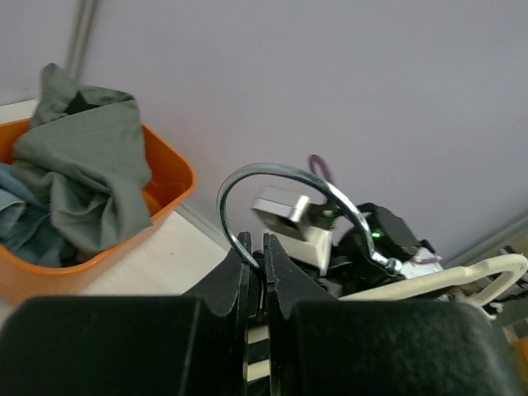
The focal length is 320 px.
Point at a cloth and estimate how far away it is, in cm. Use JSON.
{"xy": [81, 161], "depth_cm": 50.8}
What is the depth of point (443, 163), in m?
0.655
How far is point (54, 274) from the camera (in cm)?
40.6
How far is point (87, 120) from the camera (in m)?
0.573
